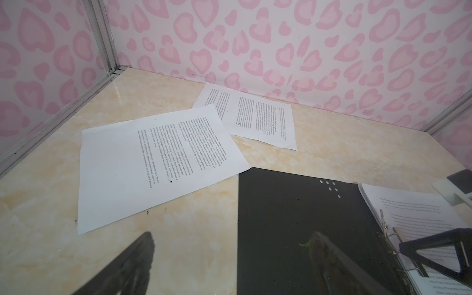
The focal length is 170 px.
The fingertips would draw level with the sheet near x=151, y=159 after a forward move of 9 inches.
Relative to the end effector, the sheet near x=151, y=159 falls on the left.
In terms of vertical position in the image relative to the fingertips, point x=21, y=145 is further up.
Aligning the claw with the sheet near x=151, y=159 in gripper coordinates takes 6 inches left and 3 inches down.
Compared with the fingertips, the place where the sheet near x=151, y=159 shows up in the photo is higher.
